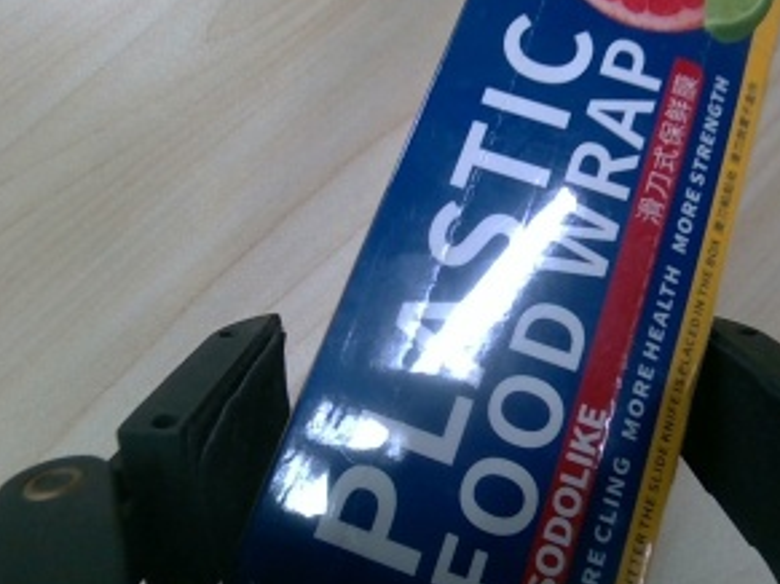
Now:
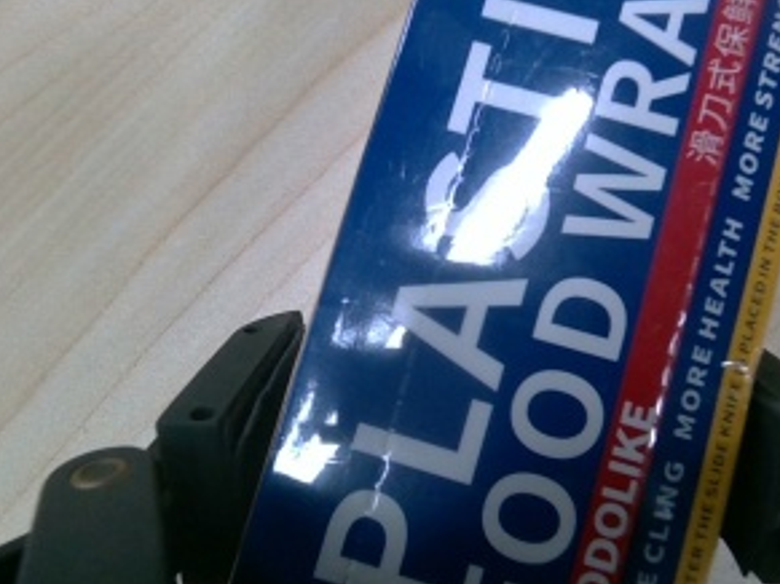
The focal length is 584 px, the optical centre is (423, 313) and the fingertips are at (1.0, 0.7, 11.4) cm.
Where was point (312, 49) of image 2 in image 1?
[344, 135]
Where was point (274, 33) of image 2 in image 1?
[313, 121]
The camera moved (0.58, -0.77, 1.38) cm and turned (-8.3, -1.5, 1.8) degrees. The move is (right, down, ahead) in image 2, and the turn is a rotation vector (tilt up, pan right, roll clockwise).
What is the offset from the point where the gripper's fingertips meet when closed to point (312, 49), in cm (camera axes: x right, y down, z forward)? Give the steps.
Same point in image 1: (344, 135)
Lens distortion: small
Corrected for the turn = (344, 135) rotated by (8.3, 1.5, -1.8) degrees = (348, 41)
Shift in x = 348 - 312 = 36 px
Pixels from centre = 348 - 423 = -75 px
Depth = (focal length × move right - pixels from centre × move ahead) / shift = (584 × 0.58 - (-75) × 1.38) / 36 = (338.72 - (-103.5)) / 36 = 442.22 / 36 = 12.3 cm
Right of the camera = (x - centre x) × depth / focal length = (312 - 423) × 12.3 / 584 = -2.3 cm
Down from the camera = (y - centre y) × depth / focal length = (49 - 313) × 12.3 / 584 = -5.6 cm
Offset = (right, down, depth) - fingertips = (-2.3, -5.6, 12.3) - (1.0, 0.7, 11.4) = (-3.3, -6.3, 0.9) cm
Between the fingers? no
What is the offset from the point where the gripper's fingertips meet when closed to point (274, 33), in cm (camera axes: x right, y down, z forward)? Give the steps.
Same point in image 1: (313, 121)
Lens distortion: small
Corrected for the turn = (313, 121) rotated by (8.3, 1.5, -1.8) degrees = (315, 27)
Shift in x = 315 - 274 = 41 px
Pixels from centre = 315 - 423 = -108 px
Depth = (focal length × move right - pixels from centre × move ahead) / shift = (584 × 0.58 - (-108) × 1.38) / 41 = (338.72 - (-149.04)) / 41 = 487.76 / 41 = 11.9 cm
Right of the camera = (x - centre x) × depth / focal length = (274 - 423) × 11.9 / 584 = -3.0 cm
Down from the camera = (y - centre y) × depth / focal length = (33 - 313) × 11.9 / 584 = -5.7 cm
Offset = (right, down, depth) - fingertips = (-3.0, -5.7, 11.9) - (1.0, 0.7, 11.4) = (-4.0, -6.4, 0.5) cm
Between the fingers? no
